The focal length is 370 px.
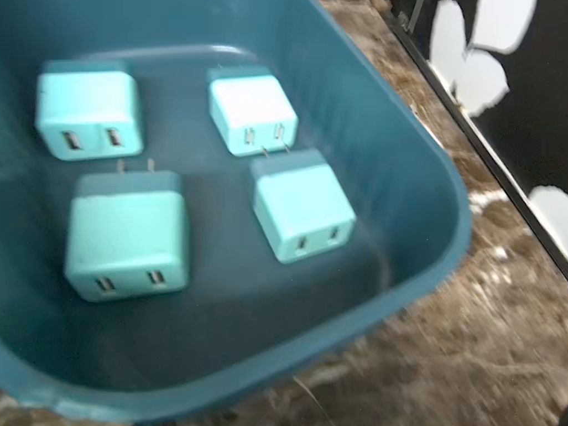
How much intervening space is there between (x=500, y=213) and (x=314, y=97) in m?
0.143

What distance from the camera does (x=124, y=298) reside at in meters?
0.174

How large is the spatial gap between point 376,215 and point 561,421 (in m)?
0.133

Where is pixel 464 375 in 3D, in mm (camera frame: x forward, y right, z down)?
(165, 87, 73)

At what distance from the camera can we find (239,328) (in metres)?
0.172

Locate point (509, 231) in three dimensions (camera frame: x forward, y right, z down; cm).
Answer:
(21.9, 14.7, 1.1)

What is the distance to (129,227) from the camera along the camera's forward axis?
16.9 centimetres

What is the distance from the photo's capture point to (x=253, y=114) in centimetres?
21.7

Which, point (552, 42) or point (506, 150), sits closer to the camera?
point (552, 42)

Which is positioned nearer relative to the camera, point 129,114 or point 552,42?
point 129,114

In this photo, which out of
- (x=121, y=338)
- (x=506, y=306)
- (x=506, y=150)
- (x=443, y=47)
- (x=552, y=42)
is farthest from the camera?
(x=443, y=47)

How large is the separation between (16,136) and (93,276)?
7.6 centimetres

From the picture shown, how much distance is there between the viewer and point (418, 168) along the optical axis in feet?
0.553

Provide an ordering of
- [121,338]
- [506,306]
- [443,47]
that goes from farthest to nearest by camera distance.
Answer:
[443,47] → [506,306] → [121,338]

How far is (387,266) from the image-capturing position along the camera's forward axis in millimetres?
193

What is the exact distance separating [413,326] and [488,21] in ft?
0.992

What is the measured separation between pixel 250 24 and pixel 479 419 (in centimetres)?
26.5

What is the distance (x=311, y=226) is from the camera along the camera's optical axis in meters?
0.178

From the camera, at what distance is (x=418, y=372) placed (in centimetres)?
16.5

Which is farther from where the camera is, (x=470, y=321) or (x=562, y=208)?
(x=562, y=208)

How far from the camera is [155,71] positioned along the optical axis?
0.859 ft

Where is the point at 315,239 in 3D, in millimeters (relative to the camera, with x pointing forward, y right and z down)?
(185, 17, 12)

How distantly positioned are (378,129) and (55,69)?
0.557ft
